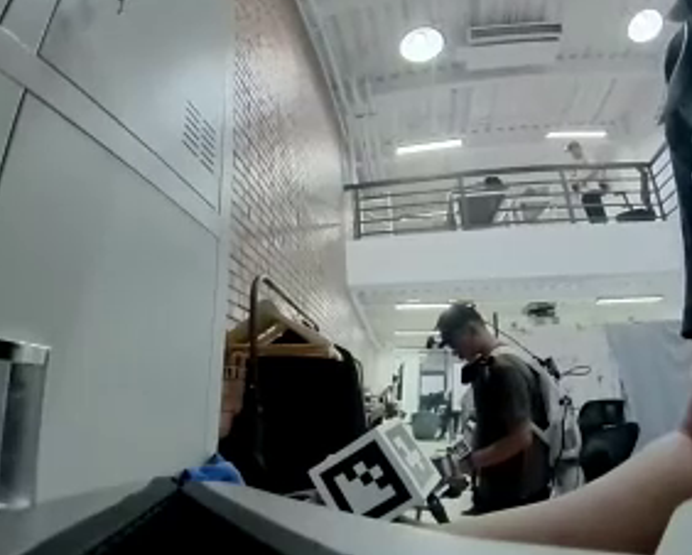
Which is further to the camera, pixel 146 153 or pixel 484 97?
pixel 484 97

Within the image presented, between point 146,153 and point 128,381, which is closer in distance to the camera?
point 128,381

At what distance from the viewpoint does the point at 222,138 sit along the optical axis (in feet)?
1.41

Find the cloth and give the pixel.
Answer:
(209, 475)

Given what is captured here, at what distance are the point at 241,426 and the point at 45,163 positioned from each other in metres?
0.92

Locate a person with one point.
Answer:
(504,406)

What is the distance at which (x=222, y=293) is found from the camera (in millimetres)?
393

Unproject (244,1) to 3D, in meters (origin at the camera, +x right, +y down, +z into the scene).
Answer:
(-0.459, -1.679, 1.950)

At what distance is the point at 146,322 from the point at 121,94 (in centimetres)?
18.6

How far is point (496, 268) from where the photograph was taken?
4784mm

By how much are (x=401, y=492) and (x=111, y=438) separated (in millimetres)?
213

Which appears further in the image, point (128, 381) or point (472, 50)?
point (472, 50)

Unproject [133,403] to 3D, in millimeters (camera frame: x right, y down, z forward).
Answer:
(-146, 94, 227)

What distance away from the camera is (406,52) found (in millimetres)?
4590

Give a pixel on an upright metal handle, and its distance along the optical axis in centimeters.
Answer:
(6, 428), 12.0 centimeters

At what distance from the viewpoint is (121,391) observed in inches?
8.43

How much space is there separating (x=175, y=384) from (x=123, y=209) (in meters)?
0.16

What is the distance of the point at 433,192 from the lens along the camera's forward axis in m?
5.32

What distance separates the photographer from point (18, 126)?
141mm

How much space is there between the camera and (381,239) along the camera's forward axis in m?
4.96
